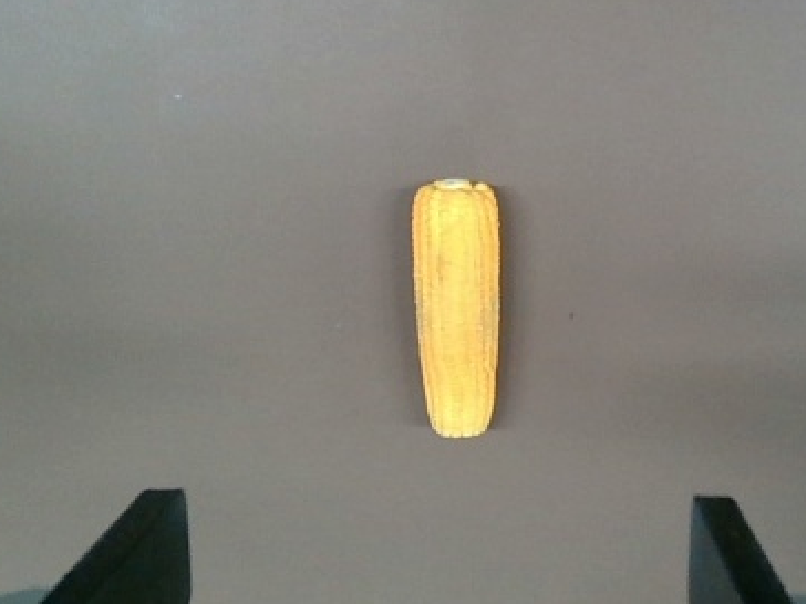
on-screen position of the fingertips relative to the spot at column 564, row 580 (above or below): above
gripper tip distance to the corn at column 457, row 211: 33 centimeters
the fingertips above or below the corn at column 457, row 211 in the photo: below
